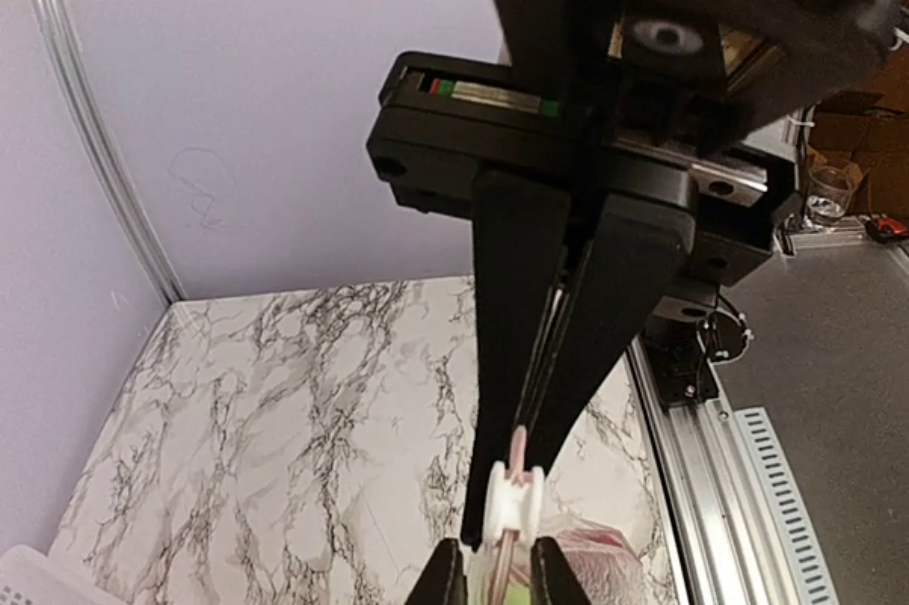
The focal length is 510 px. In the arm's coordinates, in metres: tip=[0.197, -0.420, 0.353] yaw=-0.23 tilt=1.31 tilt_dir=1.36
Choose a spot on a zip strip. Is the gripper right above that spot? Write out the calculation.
Zip strip: pixel (517, 450)
Going straight down, the gripper lands at: (497, 558)
Gap right in the picture ≈ 0.005 m
Gap up in the picture ≈ 0.018 m
Picture right, in the arm's axes = (cos(yaw), sin(yaw)) = (cos(-0.23), sin(-0.23)) = (0.974, -0.228)
Picture up, in the arm's axes = (-sin(yaw), cos(yaw)) = (0.228, 0.974)
Move = gap right * picture right + gap up * picture up = 0.005 * (0.974, -0.228) + 0.018 * (0.228, 0.974) = (0.009, 0.016) m
New position = tip + move = (0.197, -0.420) + (0.009, 0.016) = (0.206, -0.404) m
Distance to move = sqrt(0.009^2 + 0.016^2) = 0.018 m
Lined up (within 0.02 m)? 0.018 < 0.02, so yes
